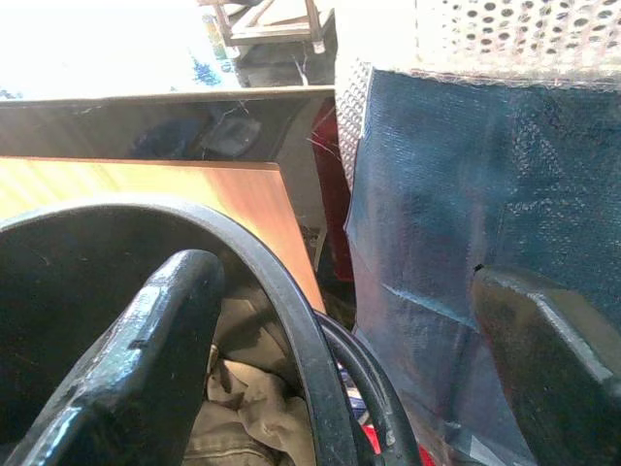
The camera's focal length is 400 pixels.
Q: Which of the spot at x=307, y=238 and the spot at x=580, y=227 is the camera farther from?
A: the spot at x=307, y=238
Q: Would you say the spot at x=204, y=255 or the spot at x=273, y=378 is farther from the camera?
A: the spot at x=273, y=378
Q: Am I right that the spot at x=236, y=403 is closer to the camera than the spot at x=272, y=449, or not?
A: no
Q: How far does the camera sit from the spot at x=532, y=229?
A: approx. 251 mm
